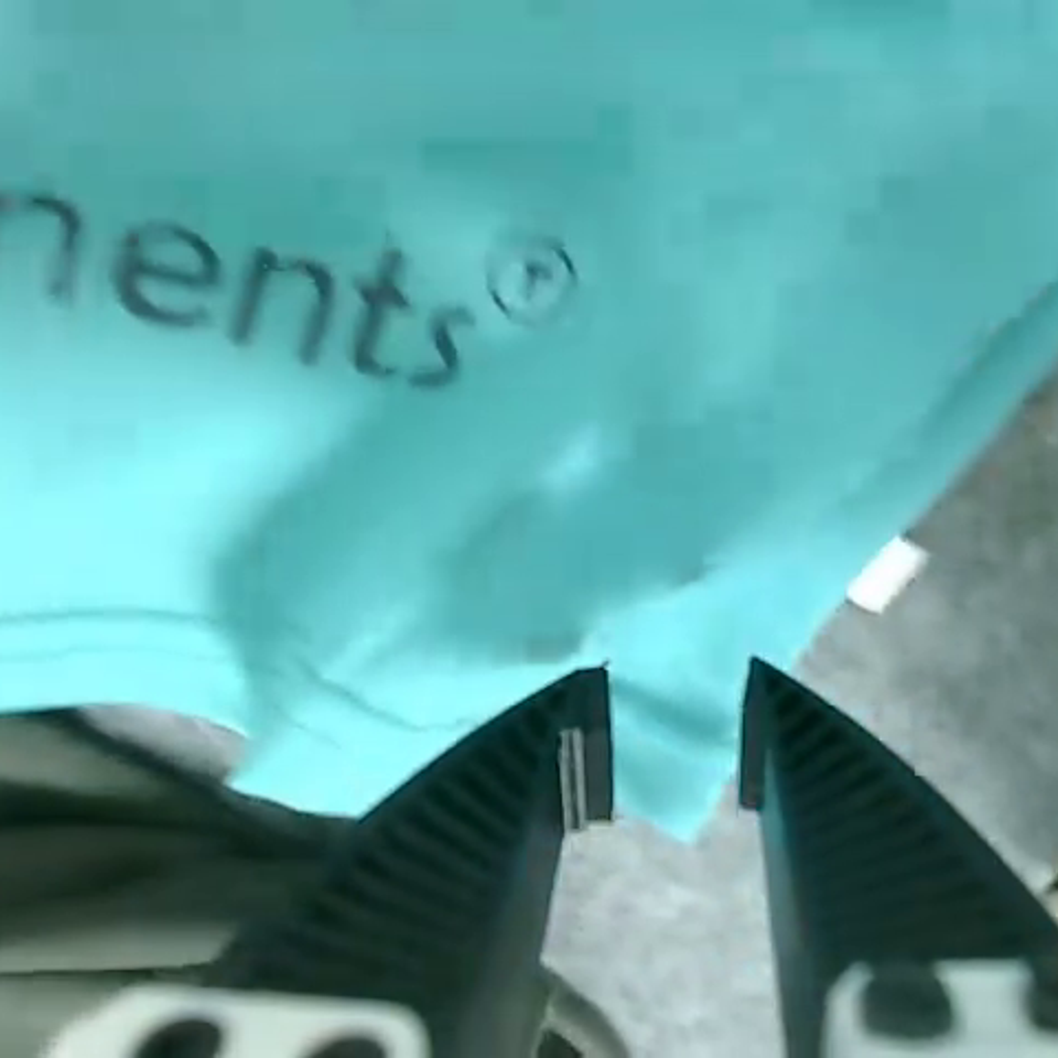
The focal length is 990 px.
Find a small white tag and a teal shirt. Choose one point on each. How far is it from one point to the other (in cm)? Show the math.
Small white tag: pixel (889, 574), depth ~ 17.8 cm
Teal shirt: pixel (627, 331), depth ~ 14.4 cm
Gap in the image plane ~ 5.9 cm
Depth gap = 17.8 - 14.4 = 3.4 cm
Straight-line distance = sqrt(gap in the image plane**2 + depth gap**2) = sqrt(5.9**2 + 3.4**2) = 6.8 cm
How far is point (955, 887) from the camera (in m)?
0.089
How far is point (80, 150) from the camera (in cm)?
11.9
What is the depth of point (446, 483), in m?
0.151
